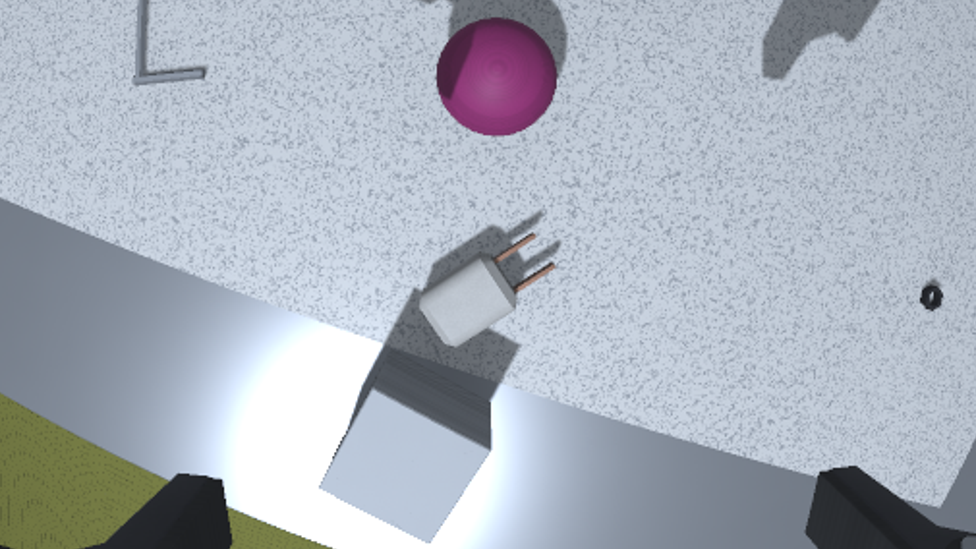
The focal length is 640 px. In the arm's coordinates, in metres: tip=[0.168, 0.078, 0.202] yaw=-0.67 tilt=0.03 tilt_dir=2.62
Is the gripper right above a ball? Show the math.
Ball: at (495, 76)
Going straight down, the gripper lands at: (505, 315)
Offset right in the image ≈ -0.004 m
Offset up in the image ≈ 0.079 m
Image right, in the arm's axes = (cos(yaw), sin(yaw)) = (cos(-0.67), sin(-0.67)) = (0.784, -0.621)
Image up, in the arm's axes = (-sin(yaw), cos(yaw)) = (0.621, 0.784)
Move = offset right × image right + offset up × image up = -0.004 × (0.784, -0.621) + 0.079 × (0.621, 0.784) = (0.046, 0.064) m
Target = tip + move = (0.168, 0.078) + (0.046, 0.064) = (0.214, 0.142) m
Distance to move = √(0.046² + 0.064²) = 0.079 m
Lined up (within 0.02 m)? 0.079 ≥ 0.02, so no
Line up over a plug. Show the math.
Plug: at (474, 294)
Going straight down, the gripper lands at: (505, 315)
Offset right in the image ≈ -0.010 m
Offset up in the image ≈ 0.008 m
Image right, in the arm's axes = (cos(yaw), sin(yaw)) = (cos(-0.67), sin(-0.67)) = (0.784, -0.621)
Image up, in the arm's axes = (-sin(yaw), cos(yaw)) = (0.621, 0.784)
Move = offset right × image right + offset up × image up = -0.010 × (0.784, -0.621) + 0.008 × (0.621, 0.784) = (-0.003, 0.012) m
Target = tip + move = (0.168, 0.078) + (-0.003, 0.012) = (0.165, 0.090) m
Distance to move = √((-0.003)² + 0.012²) = 0.012 m
Lined up already (within 0.02 m)? 0.012 < 0.02, so yes
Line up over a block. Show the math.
Block: at (410, 449)
Going straight down, the gripper lands at: (505, 315)
Offset right in the image ≈ -0.030 m
Offset up in the image ≈ -0.039 m
Image right, in the arm's axes = (cos(yaw), sin(yaw)) = (cos(-0.67), sin(-0.67)) = (0.784, -0.621)
Image up, in the arm's axes = (-sin(yaw), cos(yaw)) = (0.621, 0.784)
Move = offset right × image right + offset up × image up = -0.030 × (0.784, -0.621) + (-0.039) × (0.621, 0.784) = (-0.048, -0.012) m
Target = tip + move = (0.168, 0.078) + (-0.048, -0.012) = (0.120, 0.066) m
Distance to move = √((-0.048)² + (-0.012)²) = 0.049 m
Lined up already (within 0.02 m)? 0.049 ≥ 0.02, so no
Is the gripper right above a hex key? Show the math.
Hex key: at (142, 12)
Going straight down, the gripper lands at: (505, 315)
Offset right in the image ≈ -0.143 m
Offset up in the image ≈ 0.116 m
Image right, in the arm's axes = (cos(yaw), sin(yaw)) = (cos(-0.67), sin(-0.67)) = (0.784, -0.621)
Image up, in the arm's axes = (-sin(yaw), cos(yaw)) = (0.621, 0.784)
Move = offset right × image right + offset up × image up = -0.143 × (0.784, -0.621) + 0.116 × (0.621, 0.784) = (-0.040, 0.180) m
Target = tip + move = (0.168, 0.078) + (-0.040, 0.180) = (0.128, 0.258) m
Distance to move = √((-0.040)² + 0.180²) = 0.184 m
Lined up (within 0.02 m)? 0.184 ≥ 0.02, so no
